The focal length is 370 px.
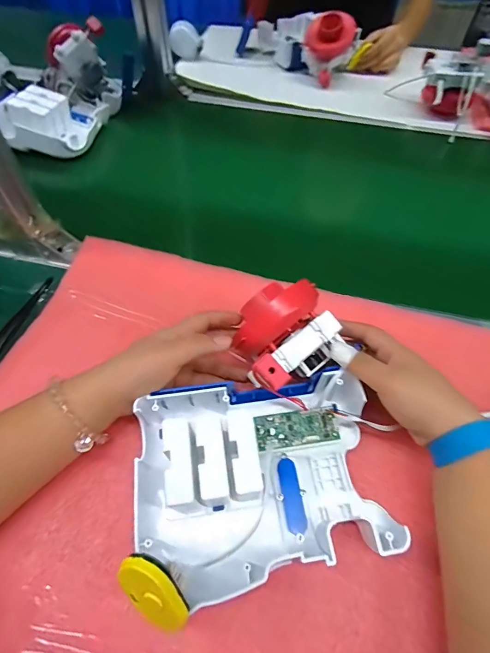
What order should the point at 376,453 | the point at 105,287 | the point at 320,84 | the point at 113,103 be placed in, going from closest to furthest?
the point at 376,453, the point at 105,287, the point at 113,103, the point at 320,84

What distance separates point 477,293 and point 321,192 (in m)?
0.457

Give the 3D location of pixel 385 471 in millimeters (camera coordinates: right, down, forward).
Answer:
(121, 126, 320)

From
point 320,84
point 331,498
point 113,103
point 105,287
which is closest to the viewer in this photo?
point 331,498

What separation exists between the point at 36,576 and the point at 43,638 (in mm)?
38

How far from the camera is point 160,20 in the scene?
61.6cm

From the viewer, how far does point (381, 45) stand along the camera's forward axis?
730mm

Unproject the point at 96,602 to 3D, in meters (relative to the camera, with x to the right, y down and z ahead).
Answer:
(-0.109, 0.201, 0.270)

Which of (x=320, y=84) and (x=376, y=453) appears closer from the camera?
(x=376, y=453)

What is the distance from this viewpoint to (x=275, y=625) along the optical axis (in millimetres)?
258

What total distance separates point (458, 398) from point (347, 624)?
178 mm

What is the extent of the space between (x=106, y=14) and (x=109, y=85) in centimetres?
52.8

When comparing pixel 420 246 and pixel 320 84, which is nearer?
pixel 320 84

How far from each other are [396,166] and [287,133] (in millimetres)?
283

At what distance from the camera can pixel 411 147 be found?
88.4 cm

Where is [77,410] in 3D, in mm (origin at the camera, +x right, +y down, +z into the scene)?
(-125, 63, 278)

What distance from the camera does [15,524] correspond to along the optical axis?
0.288m

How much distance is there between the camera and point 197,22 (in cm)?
103.5

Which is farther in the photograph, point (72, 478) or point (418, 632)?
point (72, 478)

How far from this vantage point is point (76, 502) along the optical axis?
303mm

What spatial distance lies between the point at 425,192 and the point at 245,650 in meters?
0.972

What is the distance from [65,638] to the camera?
0.843 feet

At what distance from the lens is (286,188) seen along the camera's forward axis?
95.4 cm
